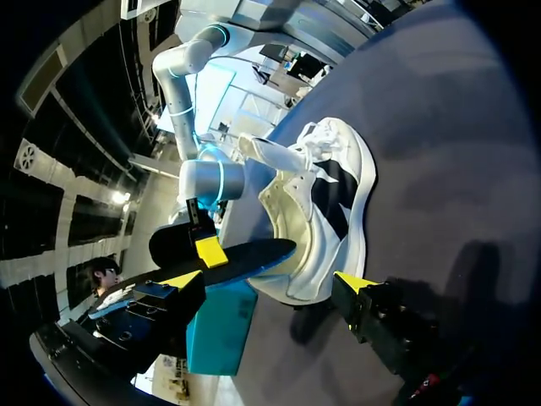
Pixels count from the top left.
Q1. Quick one: the spot at (369, 117) or the spot at (204, 85), which is farther out from the camera?
A1. the spot at (204, 85)

Q2. So is the spot at (279, 353) further from the camera than 50 centimetres, would you say?
A2. no

Q3. Is the spot at (228, 137) more than 700 centimetres from where the picture was taken?
A3. no

Q4. From where this photo was taken, how far away is the spot at (301, 106)? (in cm)
A4. 53.4 centimetres

